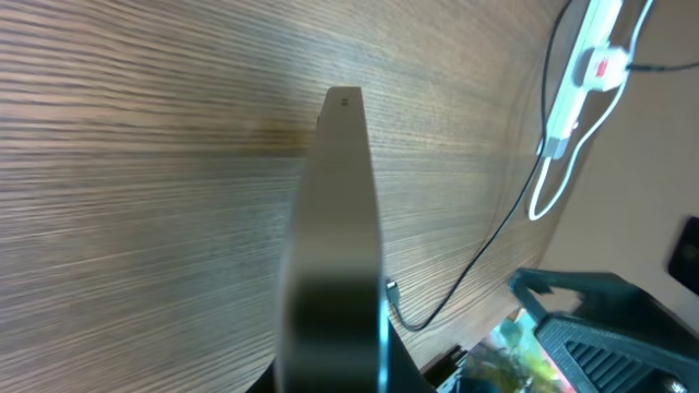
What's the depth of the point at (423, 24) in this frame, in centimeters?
22.9 cm
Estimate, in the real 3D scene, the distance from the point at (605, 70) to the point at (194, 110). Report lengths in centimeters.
46.5 cm
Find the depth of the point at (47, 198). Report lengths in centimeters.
12.4 cm
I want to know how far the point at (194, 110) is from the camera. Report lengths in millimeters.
148 mm
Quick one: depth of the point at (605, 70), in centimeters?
41.2 cm
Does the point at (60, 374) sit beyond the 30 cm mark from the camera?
No
